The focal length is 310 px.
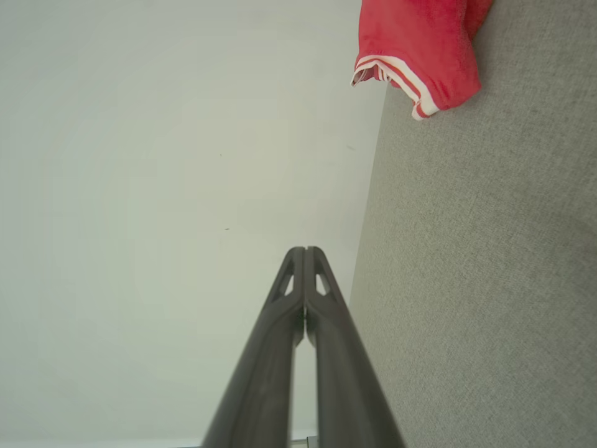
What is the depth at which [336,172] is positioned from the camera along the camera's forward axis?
0.573 m

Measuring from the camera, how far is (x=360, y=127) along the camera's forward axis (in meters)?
0.534

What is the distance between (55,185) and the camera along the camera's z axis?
0.556 meters

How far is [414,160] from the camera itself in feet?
0.843

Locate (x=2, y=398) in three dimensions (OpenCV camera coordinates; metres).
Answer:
(-0.790, 0.465, 0.801)

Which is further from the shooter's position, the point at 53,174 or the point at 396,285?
the point at 53,174

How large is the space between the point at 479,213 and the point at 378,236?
0.182 metres

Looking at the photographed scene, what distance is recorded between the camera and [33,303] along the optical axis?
0.685 m

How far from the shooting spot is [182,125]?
522mm

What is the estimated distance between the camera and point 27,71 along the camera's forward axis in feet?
1.505

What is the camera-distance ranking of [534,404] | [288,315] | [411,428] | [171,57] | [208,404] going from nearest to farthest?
[288,315] → [534,404] → [411,428] → [171,57] → [208,404]

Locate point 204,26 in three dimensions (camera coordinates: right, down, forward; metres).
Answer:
(-0.141, -0.296, 0.454)

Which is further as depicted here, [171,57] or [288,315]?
[171,57]

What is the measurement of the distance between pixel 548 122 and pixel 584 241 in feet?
0.179

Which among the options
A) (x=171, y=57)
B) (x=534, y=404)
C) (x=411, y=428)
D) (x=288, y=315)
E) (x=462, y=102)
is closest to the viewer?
(x=288, y=315)

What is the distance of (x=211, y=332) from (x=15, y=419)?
0.659 meters

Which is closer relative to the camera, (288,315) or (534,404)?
(288,315)

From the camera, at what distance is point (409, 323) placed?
10.18 inches

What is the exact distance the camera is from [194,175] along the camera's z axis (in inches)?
22.14

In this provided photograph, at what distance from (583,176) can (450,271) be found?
101mm

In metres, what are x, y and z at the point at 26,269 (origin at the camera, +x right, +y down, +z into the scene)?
(-0.565, 0.094, 0.639)

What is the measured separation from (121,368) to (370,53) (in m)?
0.922

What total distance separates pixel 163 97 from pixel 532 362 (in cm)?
56.0
